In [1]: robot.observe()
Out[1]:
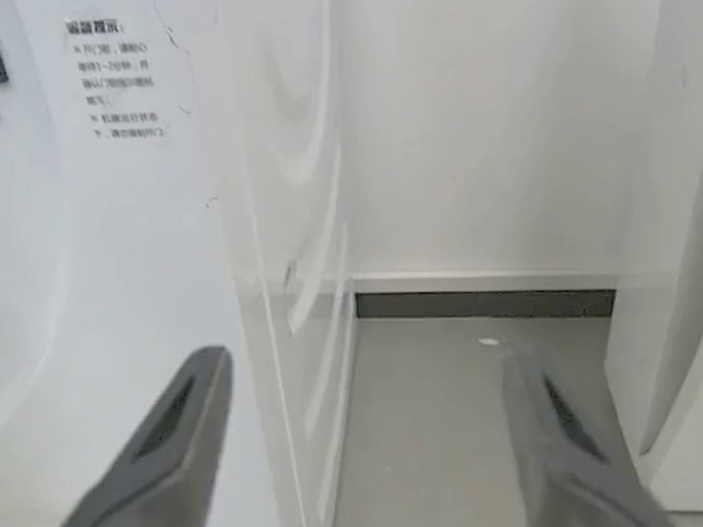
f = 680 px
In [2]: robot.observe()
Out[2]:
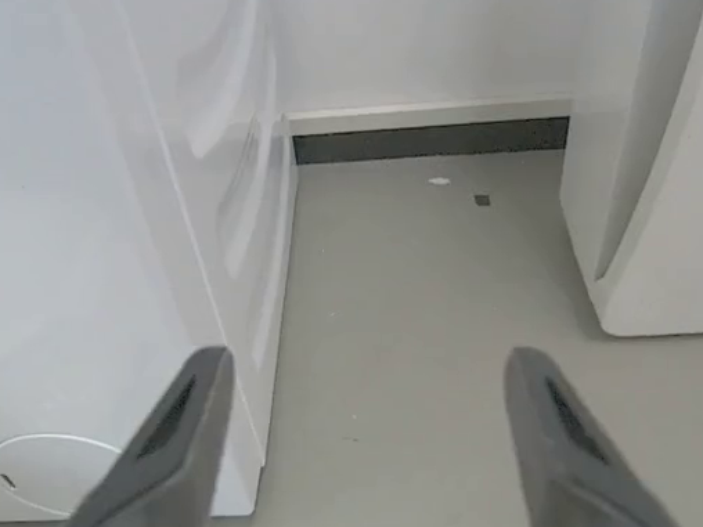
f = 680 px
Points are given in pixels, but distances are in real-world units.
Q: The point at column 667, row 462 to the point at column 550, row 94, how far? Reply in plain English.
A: The 3D distance between the point at column 667, row 462 and the point at column 550, row 94 comes to 465 millimeters.
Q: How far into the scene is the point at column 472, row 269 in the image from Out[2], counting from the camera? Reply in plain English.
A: Looking through the camera, the point at column 472, row 269 in the image from Out[2] is about 722 millimeters away.
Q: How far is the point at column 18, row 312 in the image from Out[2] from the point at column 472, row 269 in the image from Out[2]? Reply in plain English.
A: distance from the point at column 18, row 312 in the image from Out[2] to the point at column 472, row 269 in the image from Out[2] is roughly 481 millimeters
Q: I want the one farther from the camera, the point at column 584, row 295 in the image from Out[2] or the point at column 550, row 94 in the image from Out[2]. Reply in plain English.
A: Looking at the point at column 584, row 295 in the image from Out[2] and the point at column 550, row 94 in the image from Out[2], the one further back is the point at column 550, row 94 in the image from Out[2].
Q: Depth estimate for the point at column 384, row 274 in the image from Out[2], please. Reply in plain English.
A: The range from the camera to the point at column 384, row 274 in the image from Out[2] is 729 millimeters.
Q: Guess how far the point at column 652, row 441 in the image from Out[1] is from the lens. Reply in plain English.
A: The point at column 652, row 441 in the image from Out[1] sits 611 millimeters from the camera.
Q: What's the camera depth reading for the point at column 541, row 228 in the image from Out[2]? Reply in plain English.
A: In camera coordinates, the point at column 541, row 228 in the image from Out[2] has a depth of 757 millimeters.
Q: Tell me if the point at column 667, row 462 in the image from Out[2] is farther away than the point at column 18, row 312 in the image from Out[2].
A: yes
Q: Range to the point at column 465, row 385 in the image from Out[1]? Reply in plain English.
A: The point at column 465, row 385 in the image from Out[1] appears at a camera distance of 822 millimeters.
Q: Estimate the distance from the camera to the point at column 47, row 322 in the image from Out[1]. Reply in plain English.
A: Measured from the camera, the point at column 47, row 322 in the image from Out[1] is 350 millimeters away.
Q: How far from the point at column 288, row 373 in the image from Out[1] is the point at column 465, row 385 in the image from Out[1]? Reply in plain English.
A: distance from the point at column 465, row 385 in the image from Out[1] to the point at column 288, row 373 in the image from Out[1] is roughly 434 millimeters
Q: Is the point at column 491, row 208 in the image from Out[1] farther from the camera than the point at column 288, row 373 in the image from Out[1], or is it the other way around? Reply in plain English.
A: Between the point at column 491, row 208 in the image from Out[1] and the point at column 288, row 373 in the image from Out[1], the object deeper in the scene is the point at column 491, row 208 in the image from Out[1].
